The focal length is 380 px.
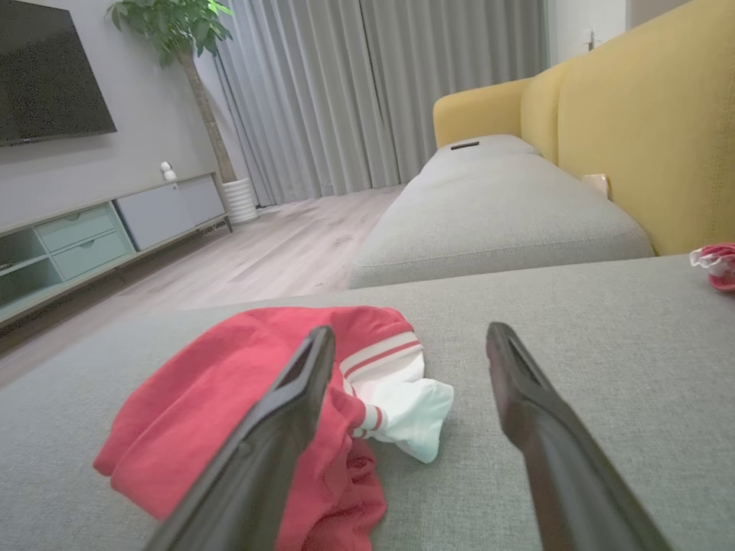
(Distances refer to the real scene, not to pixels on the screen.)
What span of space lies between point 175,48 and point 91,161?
1.241 meters

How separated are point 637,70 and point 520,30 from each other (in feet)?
10.402

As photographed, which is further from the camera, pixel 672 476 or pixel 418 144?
pixel 418 144

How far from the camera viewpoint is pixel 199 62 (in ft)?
12.400

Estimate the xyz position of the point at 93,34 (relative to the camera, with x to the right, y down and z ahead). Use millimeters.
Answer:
(-1863, -1638, 2783)

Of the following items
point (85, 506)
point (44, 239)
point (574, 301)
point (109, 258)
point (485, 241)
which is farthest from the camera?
point (109, 258)

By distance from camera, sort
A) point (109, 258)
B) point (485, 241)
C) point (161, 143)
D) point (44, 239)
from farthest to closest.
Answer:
1. point (161, 143)
2. point (109, 258)
3. point (44, 239)
4. point (485, 241)

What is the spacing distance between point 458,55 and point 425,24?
0.388 meters

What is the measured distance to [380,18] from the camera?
3.494 m

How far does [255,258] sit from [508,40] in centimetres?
285.8

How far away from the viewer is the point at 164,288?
2201mm

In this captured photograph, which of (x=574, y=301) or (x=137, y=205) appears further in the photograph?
(x=137, y=205)

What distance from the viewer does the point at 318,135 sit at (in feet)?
13.237

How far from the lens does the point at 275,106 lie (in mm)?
4041

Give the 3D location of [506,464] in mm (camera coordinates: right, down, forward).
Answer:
(77, 106, 196)

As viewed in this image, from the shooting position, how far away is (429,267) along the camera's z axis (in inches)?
26.70

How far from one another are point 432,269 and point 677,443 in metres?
0.510

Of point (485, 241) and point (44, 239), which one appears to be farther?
point (44, 239)

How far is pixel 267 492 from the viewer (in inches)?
2.64

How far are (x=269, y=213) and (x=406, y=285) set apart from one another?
3587mm

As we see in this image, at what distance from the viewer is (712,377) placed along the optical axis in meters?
0.211

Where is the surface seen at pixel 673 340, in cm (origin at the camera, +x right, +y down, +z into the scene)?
(22.5, 4.7, 25.1)

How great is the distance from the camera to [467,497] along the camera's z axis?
18.5 cm
